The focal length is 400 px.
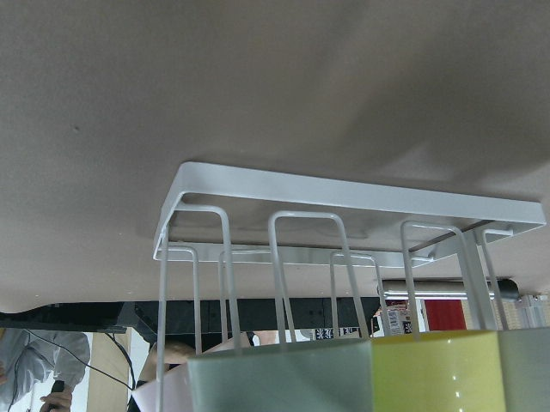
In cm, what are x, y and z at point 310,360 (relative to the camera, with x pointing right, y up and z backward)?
(1.2, -5.0, -13.2)

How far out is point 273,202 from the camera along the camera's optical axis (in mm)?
222

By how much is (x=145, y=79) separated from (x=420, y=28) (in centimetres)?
8.0

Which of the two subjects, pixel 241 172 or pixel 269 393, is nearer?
pixel 269 393

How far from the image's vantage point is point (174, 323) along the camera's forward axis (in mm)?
582

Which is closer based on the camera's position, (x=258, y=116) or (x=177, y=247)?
(x=258, y=116)

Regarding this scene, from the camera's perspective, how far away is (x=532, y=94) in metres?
0.139

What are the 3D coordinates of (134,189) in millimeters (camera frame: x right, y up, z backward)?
(-70, 10, -199)

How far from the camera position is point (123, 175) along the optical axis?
18.3 centimetres

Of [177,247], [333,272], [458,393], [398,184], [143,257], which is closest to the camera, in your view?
[458,393]

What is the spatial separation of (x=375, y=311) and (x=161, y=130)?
0.603 m

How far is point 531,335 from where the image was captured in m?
0.187

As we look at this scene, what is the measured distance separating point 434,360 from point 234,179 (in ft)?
0.368

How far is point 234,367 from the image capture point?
0.440 feet

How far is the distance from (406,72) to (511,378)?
157 millimetres

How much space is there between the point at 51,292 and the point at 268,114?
434mm

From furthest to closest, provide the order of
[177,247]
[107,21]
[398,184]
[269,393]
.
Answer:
[177,247] → [398,184] → [269,393] → [107,21]

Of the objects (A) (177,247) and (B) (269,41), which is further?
(A) (177,247)

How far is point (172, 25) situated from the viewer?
0.102m

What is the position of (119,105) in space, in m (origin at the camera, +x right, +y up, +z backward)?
(-0.052, 0.034, -0.133)

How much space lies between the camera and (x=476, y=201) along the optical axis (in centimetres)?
22.9

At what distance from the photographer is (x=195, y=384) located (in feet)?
0.488

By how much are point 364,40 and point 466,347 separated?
5.05 inches
